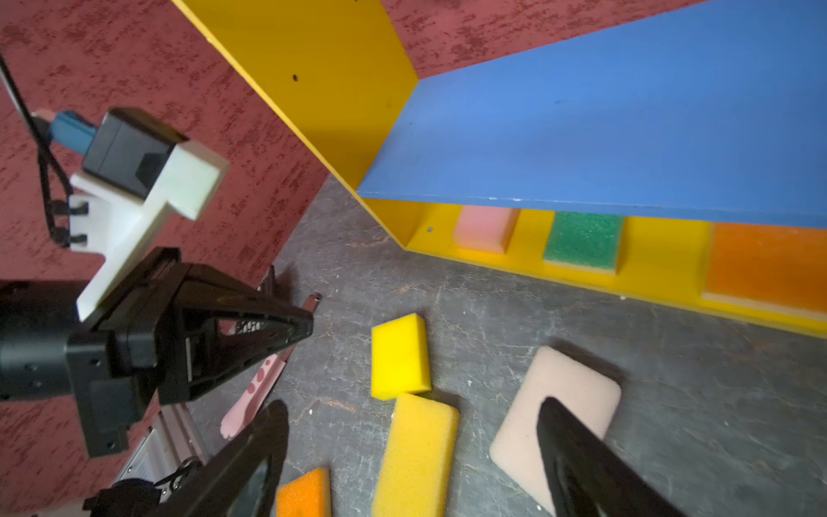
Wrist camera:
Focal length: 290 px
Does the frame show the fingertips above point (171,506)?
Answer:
yes
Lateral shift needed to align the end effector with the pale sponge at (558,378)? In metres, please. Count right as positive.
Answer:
0.142
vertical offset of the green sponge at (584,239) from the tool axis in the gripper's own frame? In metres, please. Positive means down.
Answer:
0.042
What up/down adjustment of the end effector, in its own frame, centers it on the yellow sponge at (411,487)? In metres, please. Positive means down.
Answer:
0.236
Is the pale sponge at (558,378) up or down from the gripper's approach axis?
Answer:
down
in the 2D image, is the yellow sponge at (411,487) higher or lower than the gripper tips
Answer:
lower
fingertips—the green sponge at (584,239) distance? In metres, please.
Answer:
0.294
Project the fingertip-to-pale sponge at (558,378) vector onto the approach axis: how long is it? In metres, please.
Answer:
0.126
